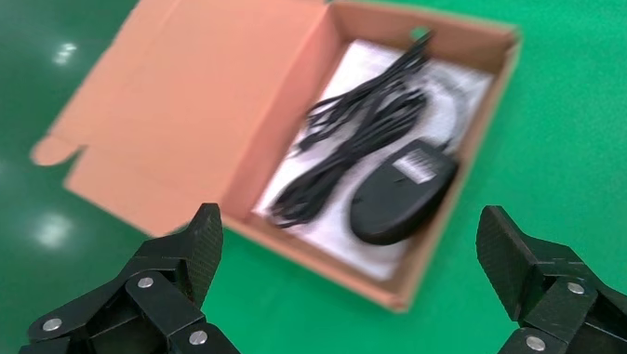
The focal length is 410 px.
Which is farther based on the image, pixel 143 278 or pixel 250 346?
pixel 250 346

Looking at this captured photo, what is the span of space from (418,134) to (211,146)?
19.0 centimetres

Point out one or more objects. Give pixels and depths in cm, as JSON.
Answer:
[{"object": "box", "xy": [482, 132], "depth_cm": 32.7}]

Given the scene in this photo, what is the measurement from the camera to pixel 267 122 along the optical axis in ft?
1.232

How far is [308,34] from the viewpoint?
39.0 centimetres

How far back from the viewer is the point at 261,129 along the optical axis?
37.3 cm

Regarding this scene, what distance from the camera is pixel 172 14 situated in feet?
1.554

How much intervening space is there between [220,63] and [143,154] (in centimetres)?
12.0

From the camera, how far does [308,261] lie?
344 mm

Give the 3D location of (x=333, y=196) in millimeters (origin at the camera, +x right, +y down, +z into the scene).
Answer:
(18, 18, 363)

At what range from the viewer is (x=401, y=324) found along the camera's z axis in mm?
309

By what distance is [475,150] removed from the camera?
0.324 m

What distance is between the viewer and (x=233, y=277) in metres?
0.369

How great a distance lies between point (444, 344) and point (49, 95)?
55.3 centimetres

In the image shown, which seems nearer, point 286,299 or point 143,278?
point 143,278

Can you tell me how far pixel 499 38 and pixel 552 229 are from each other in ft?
0.515

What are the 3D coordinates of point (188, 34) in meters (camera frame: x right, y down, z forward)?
(-0.136, -0.155, 0.452)

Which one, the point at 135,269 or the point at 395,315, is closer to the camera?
the point at 135,269
